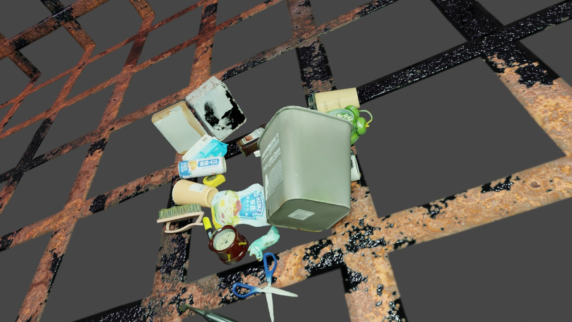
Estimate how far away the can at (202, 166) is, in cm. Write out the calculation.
Edge pixels: (177, 170), (226, 164)
Physical size across the line of sight ≈ 14.5 cm
Size in pixels = √((226 - 177)² + (170 - 164)²) = 49 px
Focal length ≈ 410 px
Distance = focal length · physical size / size in pixels = 410 · 14.5 / 49 = 121.3 cm
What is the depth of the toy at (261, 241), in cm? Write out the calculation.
Edge pixels: (275, 227), (250, 256)
Physical size across the line of sight ≈ 9.1 cm
Size in pixels = √((275 - 250)² + (256 - 227)²) = 38 px
Distance = focal length · physical size / size in pixels = 410 · 9.1 / 38 = 98.2 cm
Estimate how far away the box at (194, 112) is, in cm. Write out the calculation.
Edge pixels: (166, 139), (232, 96)
Physical size across the line of sight ≈ 26.5 cm
Size in pixels = √((232 - 166)² + (139 - 96)²) = 79 px
Distance = focal length · physical size / size in pixels = 410 · 26.5 / 79 = 137.5 cm
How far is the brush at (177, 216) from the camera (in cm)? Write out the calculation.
Edge pixels: (157, 222), (203, 211)
Physical size across the line of sight ≈ 13.3 cm
Size in pixels = √((203 - 157)² + (222 - 211)²) = 47 px
Distance = focal length · physical size / size in pixels = 410 · 13.3 / 47 = 116.0 cm
